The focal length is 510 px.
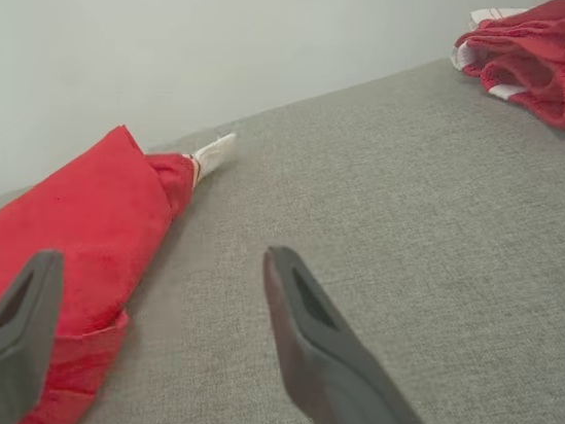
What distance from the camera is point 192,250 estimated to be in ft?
0.90

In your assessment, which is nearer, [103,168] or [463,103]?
[103,168]

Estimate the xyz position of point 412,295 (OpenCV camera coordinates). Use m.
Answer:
(0.053, 0.035, 0.219)

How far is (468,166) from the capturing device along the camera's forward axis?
0.942 feet

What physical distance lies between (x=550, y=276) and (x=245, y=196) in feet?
0.53

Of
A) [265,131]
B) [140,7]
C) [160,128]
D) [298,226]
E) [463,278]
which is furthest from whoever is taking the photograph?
[160,128]

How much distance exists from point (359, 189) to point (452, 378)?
12.7 centimetres

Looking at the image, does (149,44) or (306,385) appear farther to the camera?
(149,44)

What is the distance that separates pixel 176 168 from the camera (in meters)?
0.30

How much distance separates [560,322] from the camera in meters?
0.20

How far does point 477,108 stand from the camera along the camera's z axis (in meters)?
0.34

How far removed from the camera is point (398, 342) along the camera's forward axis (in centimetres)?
20.1

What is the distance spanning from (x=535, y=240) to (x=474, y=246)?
23 millimetres

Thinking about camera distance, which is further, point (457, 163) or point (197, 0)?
point (197, 0)

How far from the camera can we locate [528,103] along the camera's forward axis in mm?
321

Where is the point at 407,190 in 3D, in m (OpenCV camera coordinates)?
(0.063, -0.010, 0.279)

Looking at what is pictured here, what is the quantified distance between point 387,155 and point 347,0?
0.32m

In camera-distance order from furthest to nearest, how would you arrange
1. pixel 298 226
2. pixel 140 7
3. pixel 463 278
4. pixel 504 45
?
pixel 140 7 → pixel 504 45 → pixel 298 226 → pixel 463 278

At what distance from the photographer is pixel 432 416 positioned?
0.17m

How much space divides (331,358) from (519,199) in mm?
202

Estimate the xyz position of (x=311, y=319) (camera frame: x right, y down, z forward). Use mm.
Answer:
(5, 19, 91)

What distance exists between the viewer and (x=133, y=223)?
261 millimetres

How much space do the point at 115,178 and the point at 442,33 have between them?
1.445ft
